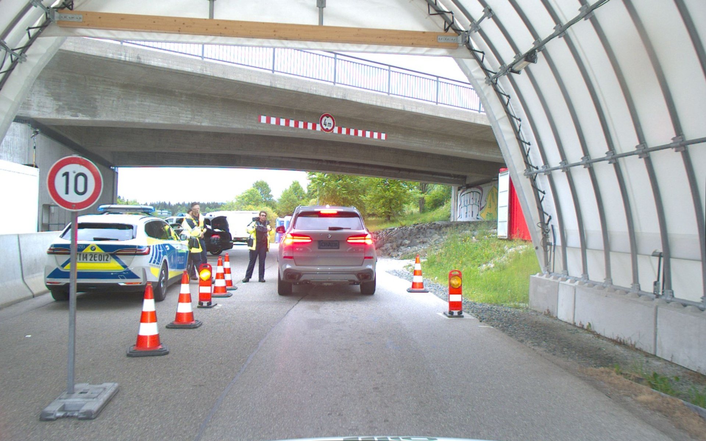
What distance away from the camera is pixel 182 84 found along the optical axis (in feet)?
65.9

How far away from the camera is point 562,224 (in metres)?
10.3

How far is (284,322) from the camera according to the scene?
8787 mm

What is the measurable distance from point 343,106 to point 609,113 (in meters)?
16.0

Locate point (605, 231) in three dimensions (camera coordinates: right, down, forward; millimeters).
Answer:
(3745, 214, 9010)

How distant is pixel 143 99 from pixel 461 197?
27002 mm

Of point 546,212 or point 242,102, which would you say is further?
point 242,102

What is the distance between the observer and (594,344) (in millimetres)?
7740

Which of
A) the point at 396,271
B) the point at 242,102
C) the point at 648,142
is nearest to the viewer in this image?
the point at 648,142

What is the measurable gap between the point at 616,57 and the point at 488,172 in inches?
1164

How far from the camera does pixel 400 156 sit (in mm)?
32579

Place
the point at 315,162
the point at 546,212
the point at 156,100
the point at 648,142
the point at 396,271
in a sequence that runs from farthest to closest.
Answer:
the point at 315,162, the point at 156,100, the point at 396,271, the point at 546,212, the point at 648,142

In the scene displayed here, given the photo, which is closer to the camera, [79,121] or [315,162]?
[79,121]

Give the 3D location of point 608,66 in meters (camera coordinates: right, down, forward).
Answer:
(3.21, -1.85, 7.64)

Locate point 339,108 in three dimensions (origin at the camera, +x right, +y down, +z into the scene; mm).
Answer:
(-753, -4073, 23406)

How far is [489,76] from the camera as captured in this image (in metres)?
10.9

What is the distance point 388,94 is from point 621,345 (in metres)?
16.9

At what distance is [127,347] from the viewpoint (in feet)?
22.5

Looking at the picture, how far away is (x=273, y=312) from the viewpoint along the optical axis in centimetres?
967

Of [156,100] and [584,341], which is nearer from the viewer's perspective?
[584,341]

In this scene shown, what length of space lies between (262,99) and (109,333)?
15372 mm

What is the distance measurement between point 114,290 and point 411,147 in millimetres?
18715

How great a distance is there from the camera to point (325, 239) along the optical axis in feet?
36.7
